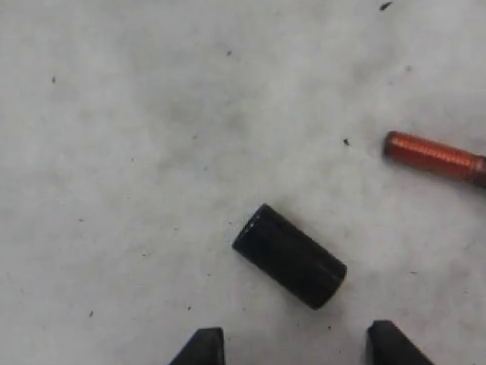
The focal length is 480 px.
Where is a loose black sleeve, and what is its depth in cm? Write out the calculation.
Location: (288, 255)
Edges: (247, 224), (335, 292)
Apparent size = √((335 - 247)² + (292 - 224)²) = 111 px
True size ≈ 3.4 cm
Depth = focal length × true size / apparent size = 480 × 3.4 / 111 = 14.7 cm
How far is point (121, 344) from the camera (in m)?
0.161
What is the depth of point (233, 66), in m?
0.146
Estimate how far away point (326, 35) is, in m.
0.145
